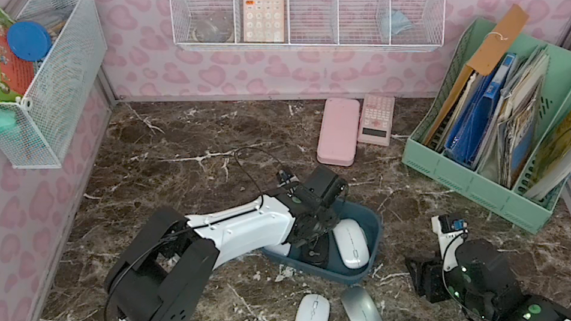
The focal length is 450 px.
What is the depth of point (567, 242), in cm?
95.5
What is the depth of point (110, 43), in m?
1.132
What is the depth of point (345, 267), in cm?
91.4
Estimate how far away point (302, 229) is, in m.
0.694
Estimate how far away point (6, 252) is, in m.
0.855
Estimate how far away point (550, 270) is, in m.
0.917
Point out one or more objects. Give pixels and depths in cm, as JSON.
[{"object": "blue folder", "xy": [468, 131], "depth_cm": 99.9}, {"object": "brown envelope folder", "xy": [513, 23], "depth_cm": 92.0}, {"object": "green file organizer", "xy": [502, 128], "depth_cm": 87.5}, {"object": "magazines stack", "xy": [520, 94], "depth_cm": 88.5}, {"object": "mint green cloth", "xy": [0, 119], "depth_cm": 64.3}, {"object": "pink calculator in basket", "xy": [263, 5], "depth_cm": 96.0}]
